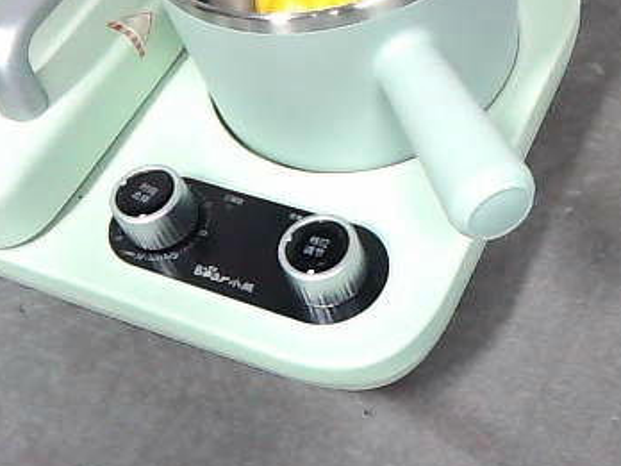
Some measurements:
Would you say the spot at pixel [24, 441] sits under 60 cm away from the camera? (yes/no)
yes

Please report the distance between the lens and the spot at pixel [366, 86]. [cm] Round it.
about 32 cm

Camera-to-spot at pixel [91, 400] range? [cm] Round it.
about 39 cm

Find which of the spot at pixel [441, 18] and the spot at pixel [550, 324] lies farther from the camera.
the spot at pixel [550, 324]

Check whether the distance from the camera to the spot at pixel [107, 199] is below 68 cm. (yes/no)
yes

